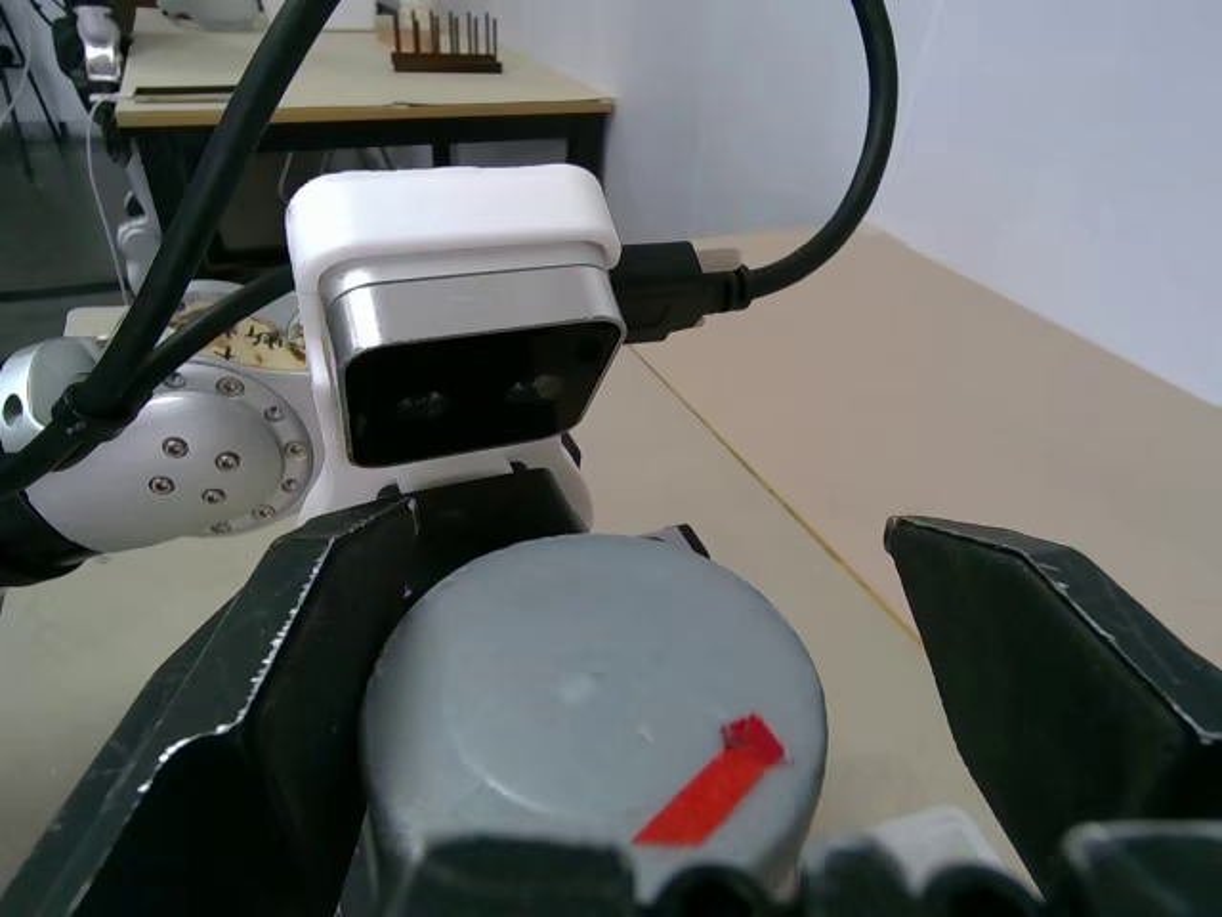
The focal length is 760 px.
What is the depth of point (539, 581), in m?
0.089
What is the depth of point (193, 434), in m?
0.193
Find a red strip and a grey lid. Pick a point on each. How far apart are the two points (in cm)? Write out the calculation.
Red strip: at (701, 807), depth ≈ 6.8 cm
Grey lid: at (554, 692), depth ≈ 7.7 cm
Offset in the image plane ≈ 1.6 cm
Depth offset = 7.7 − 6.8 = 0.9 cm
Distance = √(offset in the image plane² + depth offset²) = √(1.6² + 0.9²) = 1.8 cm
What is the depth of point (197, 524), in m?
0.210
